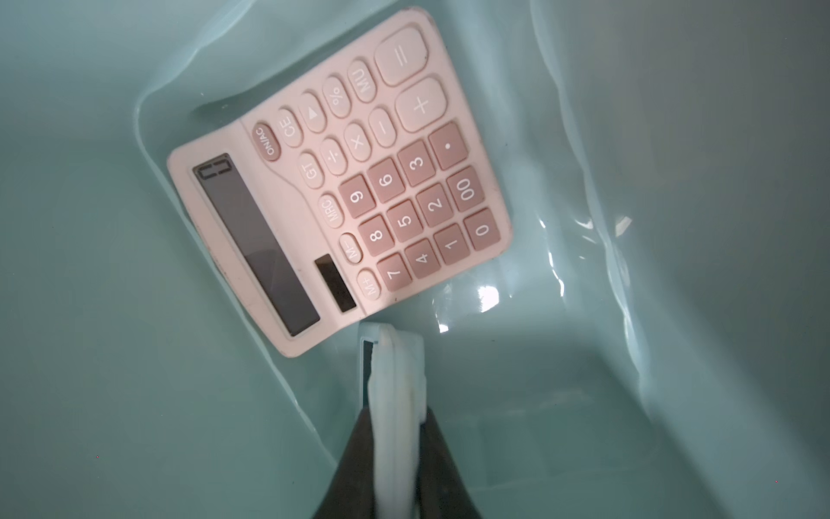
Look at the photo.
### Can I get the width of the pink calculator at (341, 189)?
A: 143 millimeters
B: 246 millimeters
A

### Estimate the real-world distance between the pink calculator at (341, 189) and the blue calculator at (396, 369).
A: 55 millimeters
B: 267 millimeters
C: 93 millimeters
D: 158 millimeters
C

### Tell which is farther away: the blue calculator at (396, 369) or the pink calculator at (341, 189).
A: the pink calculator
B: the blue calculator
A

